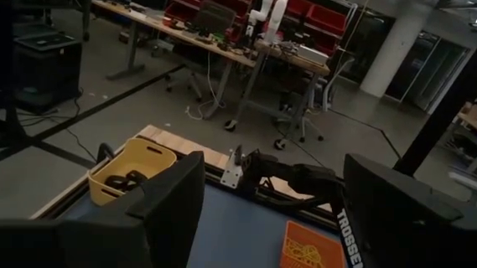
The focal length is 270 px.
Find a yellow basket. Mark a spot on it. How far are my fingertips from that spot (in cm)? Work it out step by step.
Where the fingertips would meet: at (278, 167), depth ~ 11.0 cm
Yellow basket: at (146, 157), depth ~ 75.9 cm
Ahead = object depth - fingertip depth = 75.9 - 11.0 = 64.9 cm
Right of the fingertips ~ -31.0 cm
Down from the fingertips ~ 8.8 cm
Straight-line distance = sqrt(ahead**2 + right**2 + down**2) = sqrt(64.9**2 + (-31.0)**2 + 8.8**2) = 72.5 cm
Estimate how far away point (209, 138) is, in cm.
270.5
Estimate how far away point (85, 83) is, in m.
2.80
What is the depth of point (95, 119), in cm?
233.8
